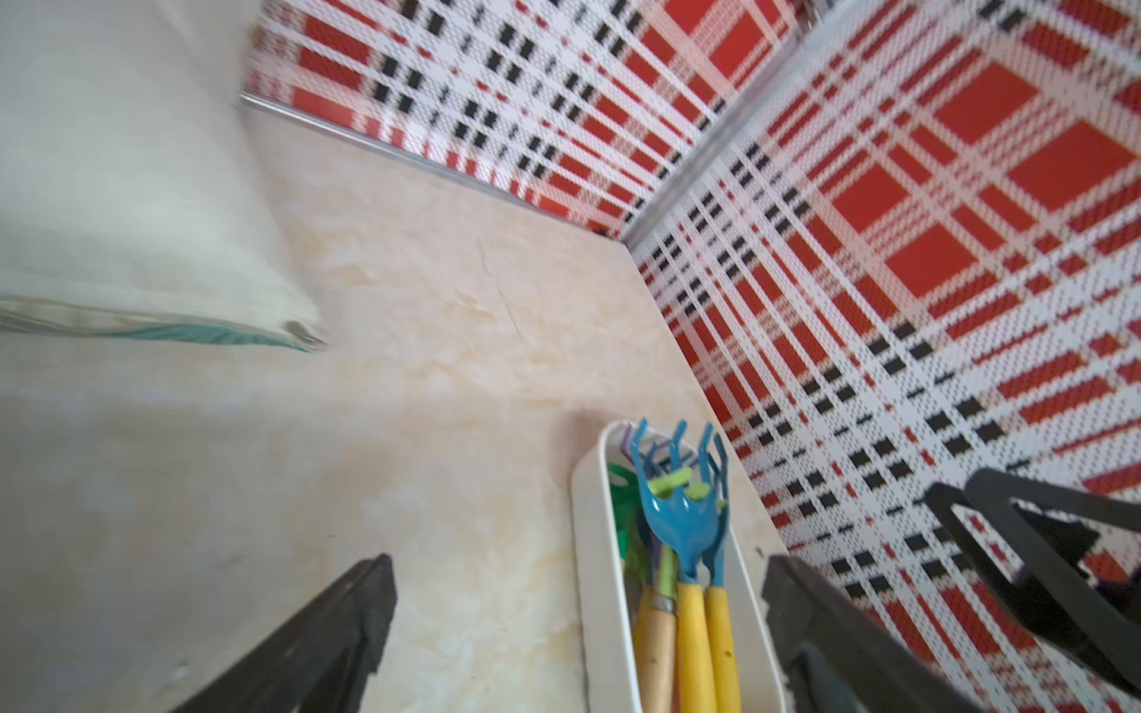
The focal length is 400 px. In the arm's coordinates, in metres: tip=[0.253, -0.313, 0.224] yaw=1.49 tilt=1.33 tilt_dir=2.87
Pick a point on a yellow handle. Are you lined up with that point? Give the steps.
Yellow handle: at (722, 652)
Spot straight below the gripper: (339, 700)
Gap right in the picture ≈ 0.240 m
Gap up in the picture ≈ 0.035 m
Picture right, in the arm's axes = (cos(yaw), sin(yaw)) = (cos(1.49), sin(1.49)) = (0.081, 0.997)
Picture up, in the arm's axes = (-sin(yaw), cos(yaw)) = (-0.997, 0.081)
Move = gap right × picture right + gap up × picture up = 0.240 × (0.081, 0.997) + 0.035 × (-0.997, 0.081) = (-0.015, 0.242) m
New position = tip + move = (0.253, -0.313) + (-0.015, 0.242) = (0.238, -0.071) m
Length of the move = √((-0.015)² + 0.242²) = 0.242 m
Lined up (within 0.02 m)? 0.242 ≥ 0.02, so no
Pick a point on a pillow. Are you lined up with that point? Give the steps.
Pillow: at (144, 248)
Spot straight below the gripper: (339, 700)
Gap right in the picture ≈ -0.156 m
Gap up in the picture ≈ 0.120 m
Picture right, in the arm's axes = (cos(yaw), sin(yaw)) = (cos(1.49), sin(1.49)) = (0.081, 0.997)
Picture up, in the arm's axes = (-sin(yaw), cos(yaw)) = (-0.997, 0.081)
Move = gap right × picture right + gap up × picture up = -0.156 × (0.081, 0.997) + 0.120 × (-0.997, 0.081) = (-0.132, -0.146) m
New position = tip + move = (0.253, -0.313) + (-0.132, -0.146) = (0.121, -0.459) m
Length of the move = √((-0.132)² + (-0.146)²) = 0.197 m
Lined up (within 0.02 m)? 0.197 ≥ 0.02, so no
